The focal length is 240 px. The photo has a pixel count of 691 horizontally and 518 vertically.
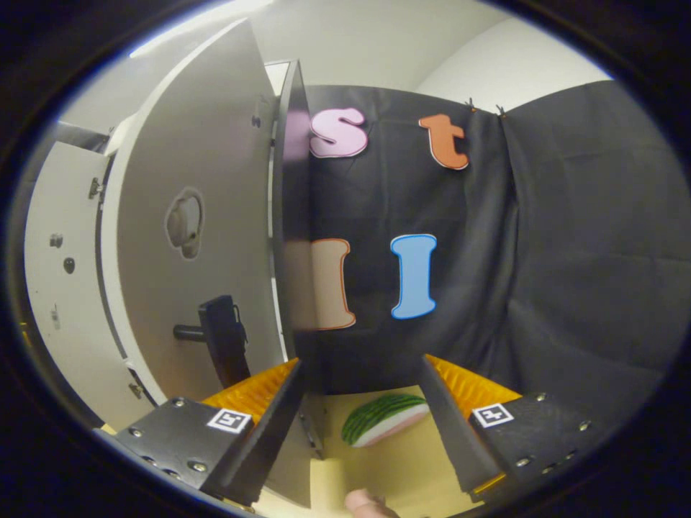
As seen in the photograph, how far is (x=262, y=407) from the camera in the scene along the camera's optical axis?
0.082 meters

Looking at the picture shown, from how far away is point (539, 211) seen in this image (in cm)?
60.6

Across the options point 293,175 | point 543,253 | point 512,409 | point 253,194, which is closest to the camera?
point 512,409

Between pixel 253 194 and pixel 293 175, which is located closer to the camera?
pixel 253 194

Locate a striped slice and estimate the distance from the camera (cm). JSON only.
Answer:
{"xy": [385, 419], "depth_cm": 46.2}

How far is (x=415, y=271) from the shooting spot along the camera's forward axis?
0.717 metres

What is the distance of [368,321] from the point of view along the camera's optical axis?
71.9cm

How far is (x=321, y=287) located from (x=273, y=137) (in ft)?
1.611

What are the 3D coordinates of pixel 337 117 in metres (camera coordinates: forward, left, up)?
(0.644, 0.035, 0.546)

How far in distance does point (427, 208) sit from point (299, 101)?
1.758 feet

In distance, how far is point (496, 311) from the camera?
0.738 meters

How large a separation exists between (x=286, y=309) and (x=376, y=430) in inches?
18.71

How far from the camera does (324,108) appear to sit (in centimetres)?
64.1

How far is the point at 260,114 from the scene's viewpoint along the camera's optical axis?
250mm

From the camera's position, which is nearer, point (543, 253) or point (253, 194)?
point (253, 194)

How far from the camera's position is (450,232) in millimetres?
721

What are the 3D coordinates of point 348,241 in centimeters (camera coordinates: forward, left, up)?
(68.7, -1.0, 6.0)

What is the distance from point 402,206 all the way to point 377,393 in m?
0.788
